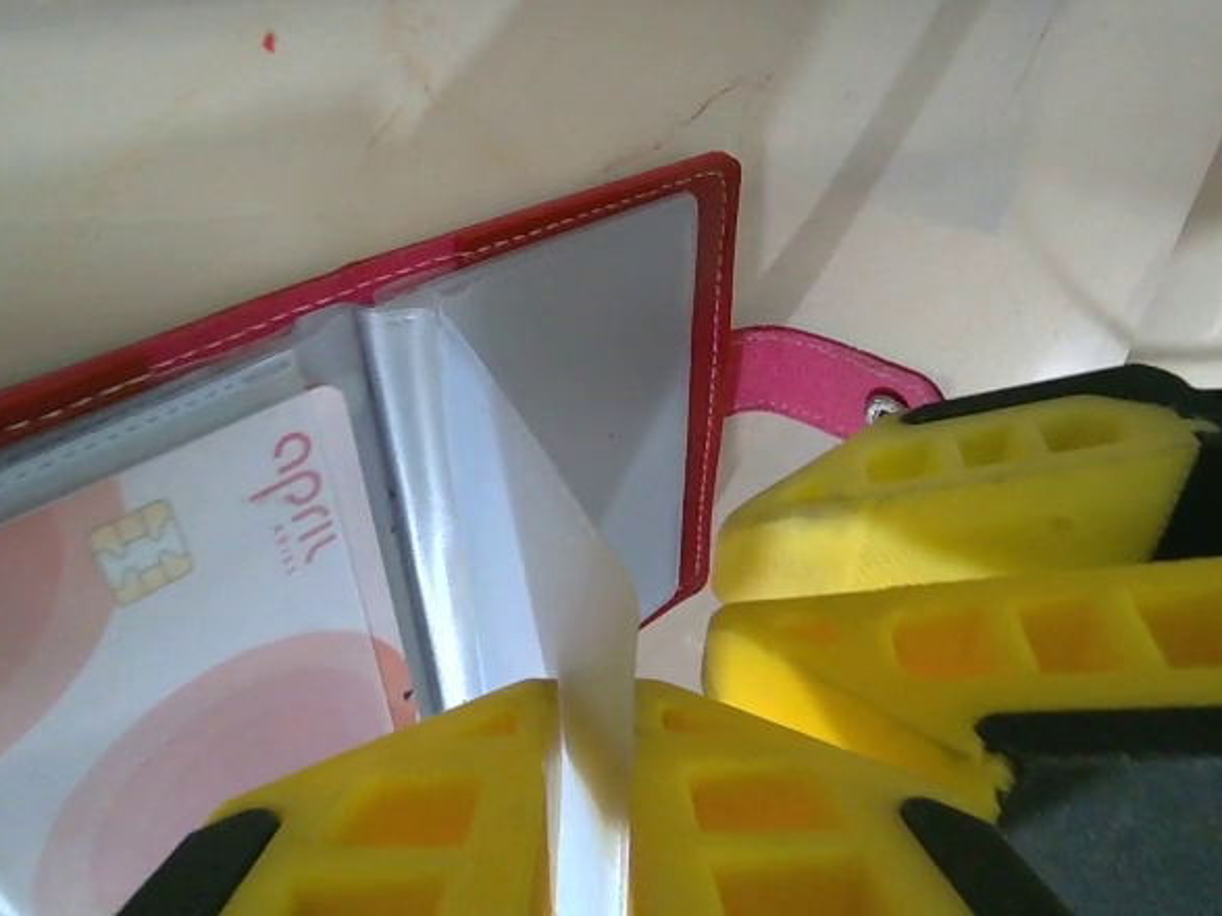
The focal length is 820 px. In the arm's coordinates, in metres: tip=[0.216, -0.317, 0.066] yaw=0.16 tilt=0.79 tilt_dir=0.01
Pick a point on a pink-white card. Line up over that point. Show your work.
Pink-white card: at (140, 627)
Going straight down, the gripper lands at: (385, 552)
Gap right in the image ≈ -0.032 m
Gap up in the image ≈ 0.008 m (measured parallel to the ground, though from here the point appears below the landing spot)
Image right, in the arm's axes = (cos(yaw), sin(yaw)) = (cos(0.16), sin(0.16)) = (0.987, 0.159)
Image up, in the arm's axes = (-sin(yaw), cos(yaw)) = (-0.159, 0.987)
Move = gap right × image right + gap up × image up = -0.032 × (0.987, 0.159) + 0.008 × (-0.159, 0.987) = (-0.033, 0.003) m
Target = tip + move = (0.216, -0.317) + (-0.033, 0.003) = (0.183, -0.314) m
Length of the move = √((-0.033)² + 0.003²) = 0.033 m
Lined up to begin with (within 0.02 m)? 0.033 ≥ 0.02, so no
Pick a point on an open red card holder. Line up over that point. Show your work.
Open red card holder: at (536, 230)
Going straight down, the gripper lands at: (385, 552)
Gap right in the image ≈ 0.035 m
Gap up in the image ≈ 0.039 m
Image right, in the arm's axes = (cos(yaw), sin(yaw)) = (cos(0.16), sin(0.16)) = (0.987, 0.159)
Image up, in the arm's axes = (-sin(yaw), cos(yaw)) = (-0.159, 0.987)
Move = gap right × image right + gap up × image up = 0.035 × (0.987, 0.159) + 0.039 × (-0.159, 0.987) = (0.028, 0.044) m
Target = tip + move = (0.216, -0.317) + (0.028, 0.044) = (0.244, -0.273) m
Length of the move = √(0.028² + 0.044²) = 0.052 m
Lined up to begin with (within 0.02 m)? 0.052 ≥ 0.02, so no
